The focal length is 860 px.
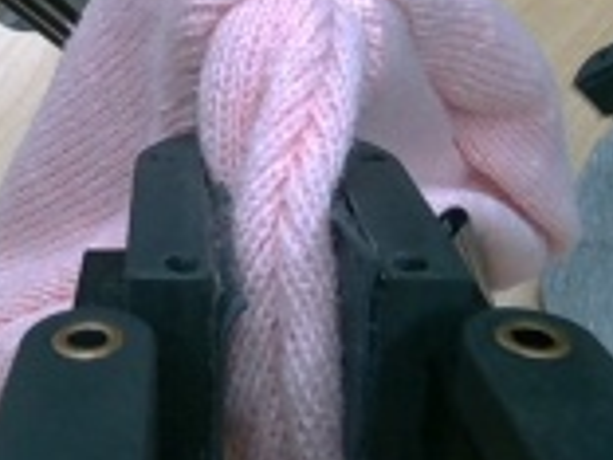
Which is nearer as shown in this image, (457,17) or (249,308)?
(249,308)

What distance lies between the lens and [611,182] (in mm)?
338

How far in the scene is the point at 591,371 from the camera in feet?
0.237

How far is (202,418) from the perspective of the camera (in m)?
0.081

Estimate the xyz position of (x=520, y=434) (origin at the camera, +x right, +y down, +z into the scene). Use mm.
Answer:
(15, 14, 66)

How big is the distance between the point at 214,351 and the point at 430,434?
2.1 centimetres

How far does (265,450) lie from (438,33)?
75 mm

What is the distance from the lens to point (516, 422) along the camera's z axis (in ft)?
0.218

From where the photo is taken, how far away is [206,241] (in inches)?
3.25

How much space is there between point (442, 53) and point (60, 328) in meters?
0.085

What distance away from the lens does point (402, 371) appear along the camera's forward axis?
0.269ft

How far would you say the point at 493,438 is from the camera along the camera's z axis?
70 mm

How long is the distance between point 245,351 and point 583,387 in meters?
0.031

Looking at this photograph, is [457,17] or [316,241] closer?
[316,241]

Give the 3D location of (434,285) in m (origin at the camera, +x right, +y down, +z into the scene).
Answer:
(0.011, 0.005, 0.080)

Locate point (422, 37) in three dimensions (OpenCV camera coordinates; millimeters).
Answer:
(17, -30, 133)

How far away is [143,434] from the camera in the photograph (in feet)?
0.201

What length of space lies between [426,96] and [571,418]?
0.081 meters

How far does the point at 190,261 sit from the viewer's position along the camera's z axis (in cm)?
8.0
